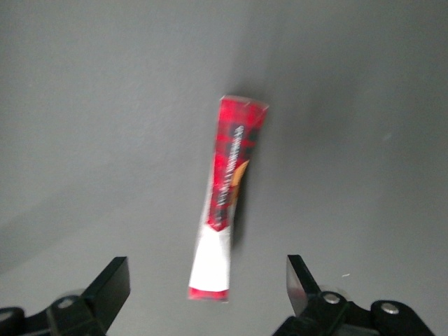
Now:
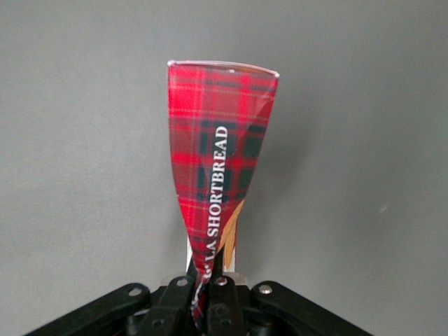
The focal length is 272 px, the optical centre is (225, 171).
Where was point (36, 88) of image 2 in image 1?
[91, 91]
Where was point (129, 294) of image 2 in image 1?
on the gripper
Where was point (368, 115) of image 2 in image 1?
[356, 61]
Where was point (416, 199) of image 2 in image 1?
[413, 128]
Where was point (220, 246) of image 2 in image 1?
moved
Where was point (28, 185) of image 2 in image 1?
[99, 162]
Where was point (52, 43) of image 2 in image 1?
[95, 55]
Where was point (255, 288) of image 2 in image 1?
on the gripper
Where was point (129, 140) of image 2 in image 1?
[162, 117]
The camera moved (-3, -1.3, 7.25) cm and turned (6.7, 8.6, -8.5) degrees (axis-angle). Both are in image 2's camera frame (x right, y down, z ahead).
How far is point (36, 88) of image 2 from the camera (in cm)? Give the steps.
Match in image 1: (91, 91)
Lens distortion: small
Corrected for the turn = (91, 91) rotated by (-6.7, -8.6, 8.5) degrees = (54, 96)
Shift in x = 54 − 36 = 18 px
Pixels from centre = 54 − 225 = -171 px
Depth = (focal length × move right − pixels from centre × move ahead) ÷ shift = (272 × (-3) − (-171) × 7.25) ÷ 18 = (-816 − (-1239.75)) ÷ 18 = 423.75 ÷ 18 = 23.5 cm
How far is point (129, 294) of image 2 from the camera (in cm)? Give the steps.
Match in image 1: it moves with the camera, so can't triangulate
Depth by eye ≈ 10.6 cm
